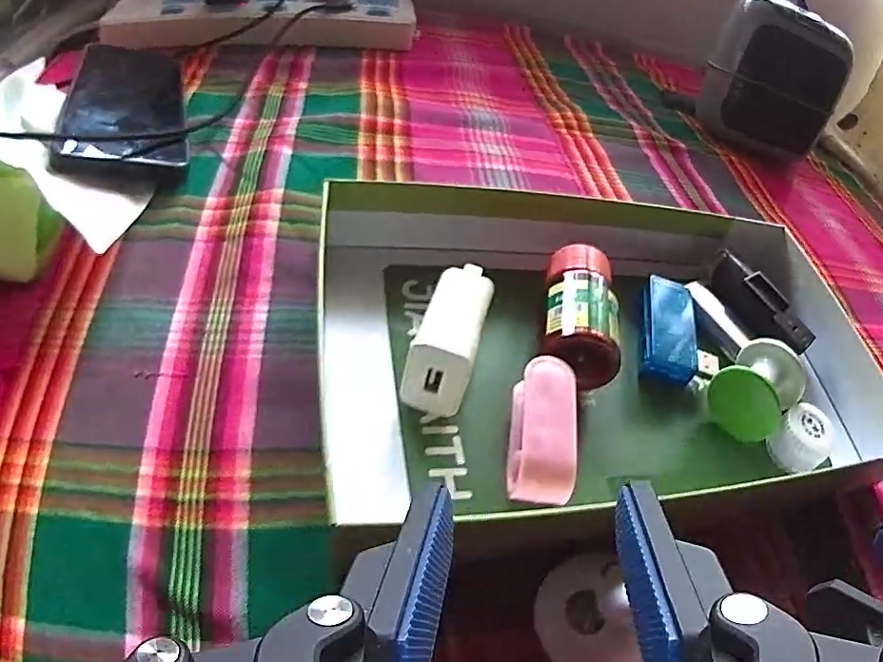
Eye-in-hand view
If the black block at (765, 299) stays put and the pink clip is nudged so they separate, which way is the pink clip nudged, right or left, as the camera sees it?
Options: left | right
Answer: left
Suppose the image is mirrored top-to-bottom; is the white cap at (801, 436) then positioned lower in it than the white charger?
Options: yes | no
Answer: no
If the wrist camera were aimed at the red-capped bottle at (579, 314), which way should it pan to aim at the green spool, right or left?
Options: left | right
Answer: right
In the camera's image, would moving the white charger straight to the left head it toward the green spool?
Options: no | yes
Answer: no
Pushing a blind up over this picture from the bottom, which disappears first: the black block at (765, 299) or the pink clip?
Options: the pink clip | the black block
Answer: the pink clip
